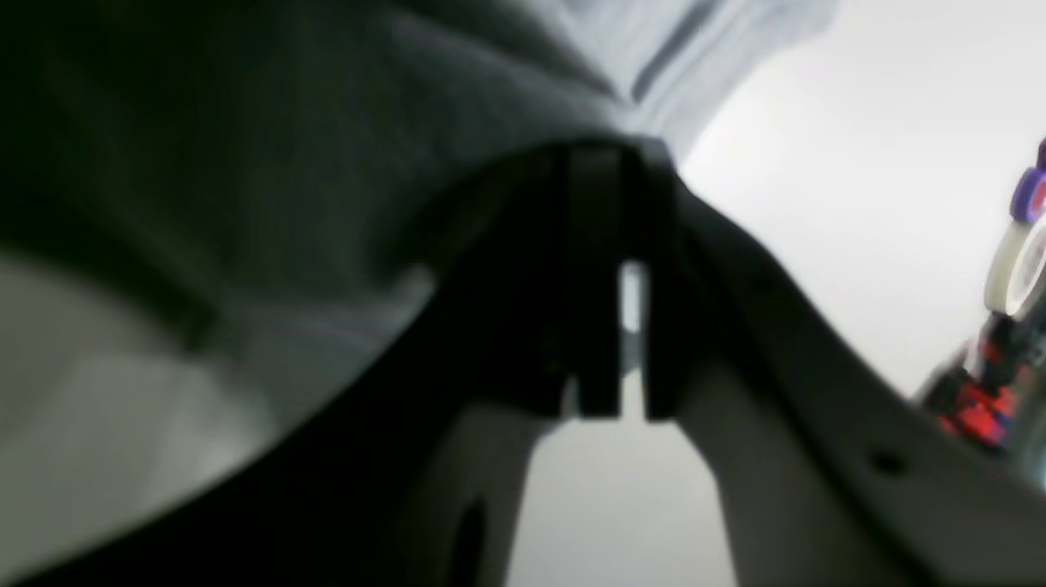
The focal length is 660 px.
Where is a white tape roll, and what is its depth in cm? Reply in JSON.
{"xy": [1020, 262], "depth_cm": 65.9}
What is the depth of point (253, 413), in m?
0.164
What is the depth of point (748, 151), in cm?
29.5
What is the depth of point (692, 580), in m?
0.424
